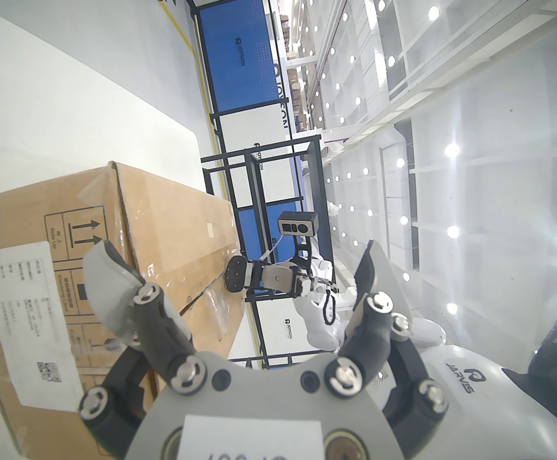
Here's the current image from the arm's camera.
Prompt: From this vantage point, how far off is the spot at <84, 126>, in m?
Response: 0.279

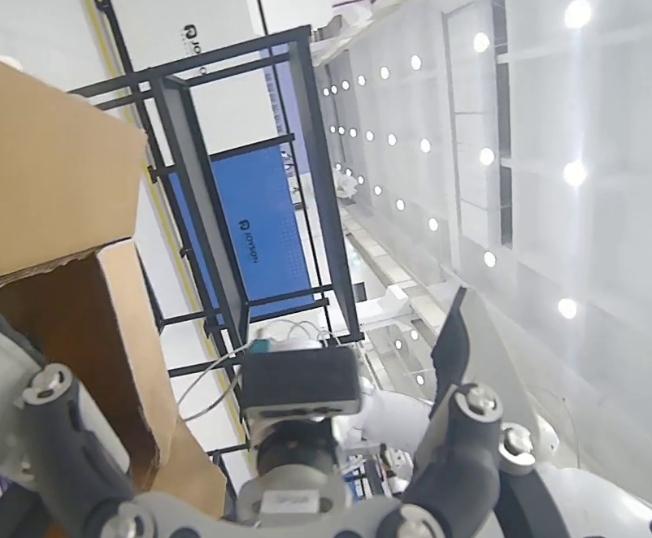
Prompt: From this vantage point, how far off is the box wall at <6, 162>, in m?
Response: 0.188

